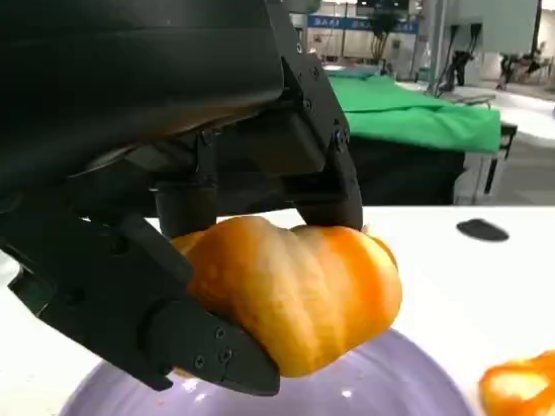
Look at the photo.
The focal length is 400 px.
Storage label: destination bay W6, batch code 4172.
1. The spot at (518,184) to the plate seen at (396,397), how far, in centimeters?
68.1
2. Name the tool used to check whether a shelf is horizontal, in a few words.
A spirit level
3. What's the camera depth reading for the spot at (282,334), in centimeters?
10.8
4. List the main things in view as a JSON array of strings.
["black gripper", "lumpy orange object", "second orange object", "purple plate", "white table", "flat black item", "green cloth"]
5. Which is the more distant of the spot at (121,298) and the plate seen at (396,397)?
plate seen at (396,397)
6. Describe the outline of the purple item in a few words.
Round, with a curved rim
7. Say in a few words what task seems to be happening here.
Moving an orange object over a plate
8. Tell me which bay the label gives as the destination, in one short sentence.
The destination bay is W6.
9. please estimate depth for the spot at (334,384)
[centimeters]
23.2
